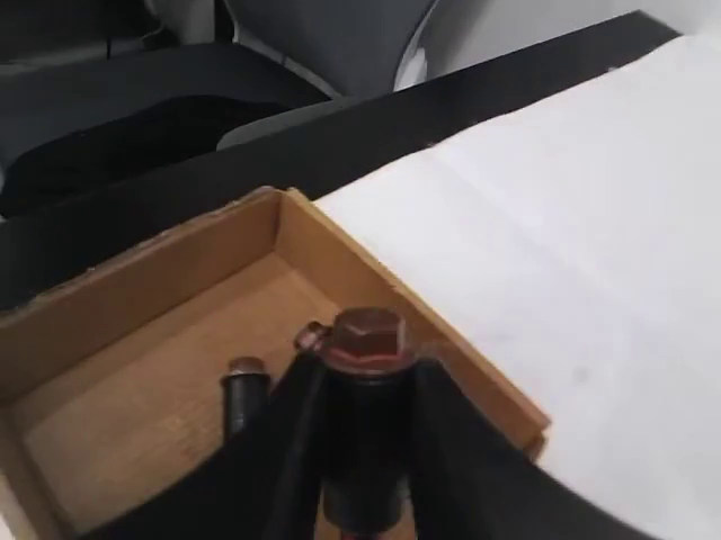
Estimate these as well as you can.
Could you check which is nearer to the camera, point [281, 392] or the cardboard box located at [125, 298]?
point [281, 392]
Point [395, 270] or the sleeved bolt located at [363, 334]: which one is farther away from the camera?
point [395, 270]
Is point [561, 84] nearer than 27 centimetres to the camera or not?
no
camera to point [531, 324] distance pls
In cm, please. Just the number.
28.5
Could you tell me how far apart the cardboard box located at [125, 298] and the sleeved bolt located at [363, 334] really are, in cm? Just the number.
15.9
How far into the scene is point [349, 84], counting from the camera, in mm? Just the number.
737
